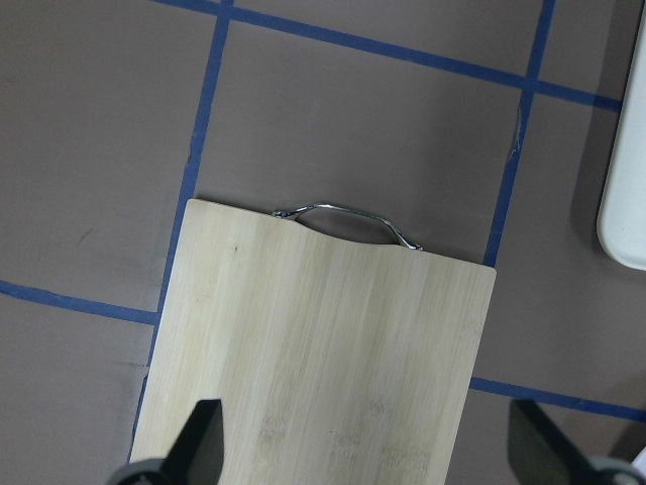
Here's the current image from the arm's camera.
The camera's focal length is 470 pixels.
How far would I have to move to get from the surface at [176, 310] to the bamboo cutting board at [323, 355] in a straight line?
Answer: approx. 11.6 centimeters
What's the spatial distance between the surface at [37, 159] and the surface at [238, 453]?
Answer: approx. 27.2 centimeters
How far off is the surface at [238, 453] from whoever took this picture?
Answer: approx. 35.9 centimeters
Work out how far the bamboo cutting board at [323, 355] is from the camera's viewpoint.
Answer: approx. 35.8 centimeters
